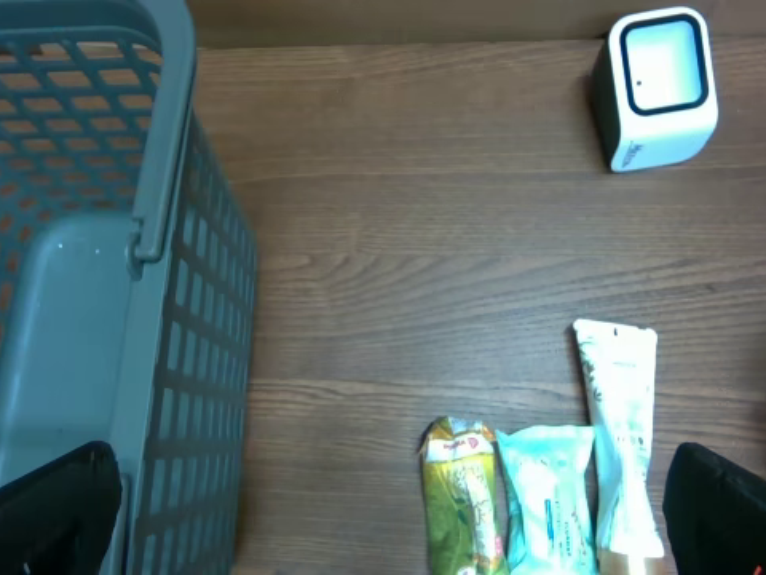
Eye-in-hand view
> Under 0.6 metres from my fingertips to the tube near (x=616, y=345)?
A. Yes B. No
A
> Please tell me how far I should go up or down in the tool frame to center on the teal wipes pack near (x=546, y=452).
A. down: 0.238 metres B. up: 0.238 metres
A
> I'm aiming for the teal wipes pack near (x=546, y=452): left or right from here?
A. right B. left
A
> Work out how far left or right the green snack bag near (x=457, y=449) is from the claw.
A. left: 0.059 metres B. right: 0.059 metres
B
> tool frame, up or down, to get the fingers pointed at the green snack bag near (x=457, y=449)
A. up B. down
B
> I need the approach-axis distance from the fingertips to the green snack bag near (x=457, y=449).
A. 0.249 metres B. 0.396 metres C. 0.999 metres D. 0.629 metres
A
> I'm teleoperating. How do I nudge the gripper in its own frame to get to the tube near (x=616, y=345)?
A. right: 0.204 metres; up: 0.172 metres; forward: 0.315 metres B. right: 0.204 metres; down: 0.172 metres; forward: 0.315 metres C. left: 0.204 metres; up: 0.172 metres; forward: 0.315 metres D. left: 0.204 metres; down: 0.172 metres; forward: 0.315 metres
B
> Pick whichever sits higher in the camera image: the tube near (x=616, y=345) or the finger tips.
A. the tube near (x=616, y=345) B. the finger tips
A
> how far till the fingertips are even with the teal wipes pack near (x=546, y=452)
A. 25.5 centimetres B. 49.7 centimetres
A
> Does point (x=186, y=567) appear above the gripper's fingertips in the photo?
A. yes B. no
B
